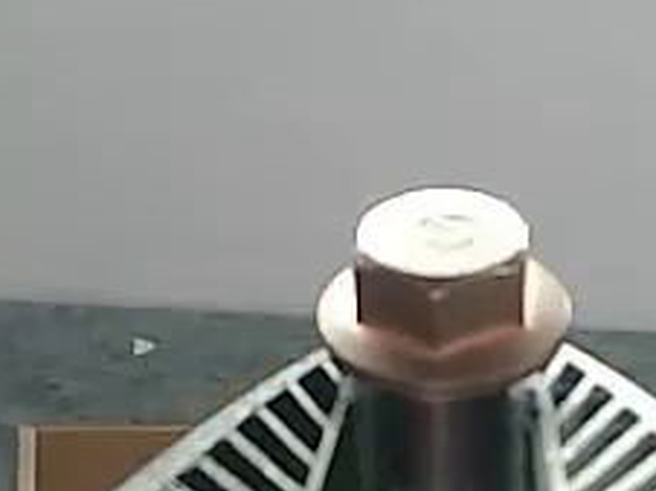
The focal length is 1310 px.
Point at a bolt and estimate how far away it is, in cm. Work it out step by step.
Position in the image: (439, 254)
Edge pixels: (355, 270), (523, 270)
Apparent size = 523 - 355 = 168 px
Actual size ≈ 1.6 cm
Depth = focal length × actual size / apparent size = 1310 × 1.6 / 168 = 12.5 cm
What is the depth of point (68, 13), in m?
0.49
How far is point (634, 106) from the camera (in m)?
0.58
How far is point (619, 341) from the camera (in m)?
0.62
